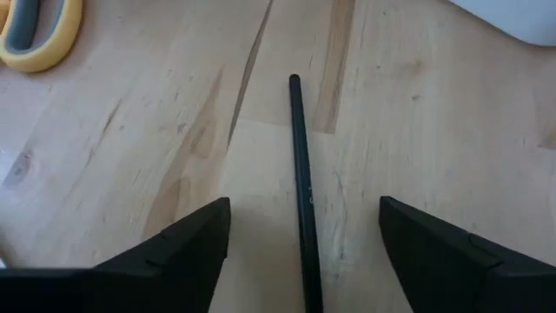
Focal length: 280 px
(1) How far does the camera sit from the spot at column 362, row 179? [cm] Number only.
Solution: 11.1
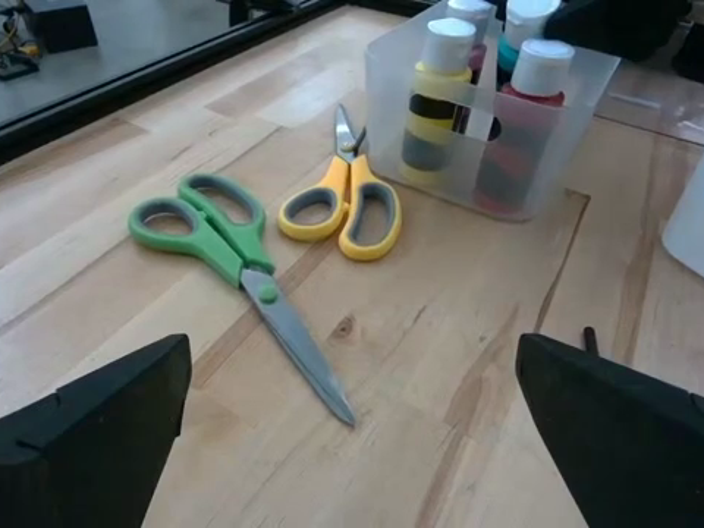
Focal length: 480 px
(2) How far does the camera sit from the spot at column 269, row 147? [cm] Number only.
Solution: 37.0
